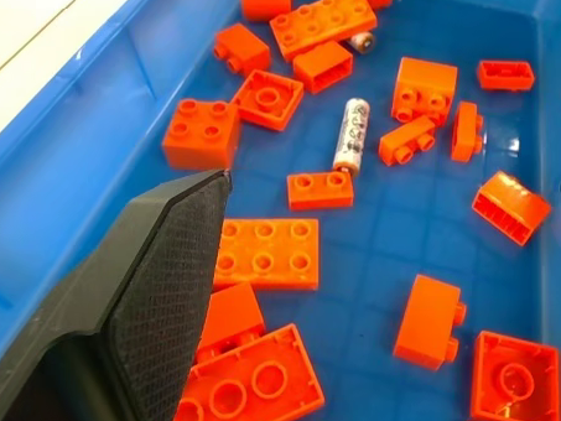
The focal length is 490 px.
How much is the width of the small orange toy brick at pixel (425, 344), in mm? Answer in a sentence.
Measured across, the small orange toy brick at pixel (425, 344) comes to 18 mm.
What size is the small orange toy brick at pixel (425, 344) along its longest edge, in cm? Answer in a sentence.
The longest measurement of the small orange toy brick at pixel (425, 344) is around 3.1 cm.
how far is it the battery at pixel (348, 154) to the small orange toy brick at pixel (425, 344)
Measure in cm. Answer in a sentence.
The segment joining the battery at pixel (348, 154) and the small orange toy brick at pixel (425, 344) has a length of 9.4 cm.
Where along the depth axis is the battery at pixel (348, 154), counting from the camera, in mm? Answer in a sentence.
Along the camera's viewing axis, the battery at pixel (348, 154) is 236 mm out.
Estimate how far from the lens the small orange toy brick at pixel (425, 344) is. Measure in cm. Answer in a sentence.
The distance between the lens and the small orange toy brick at pixel (425, 344) is 18.1 cm.
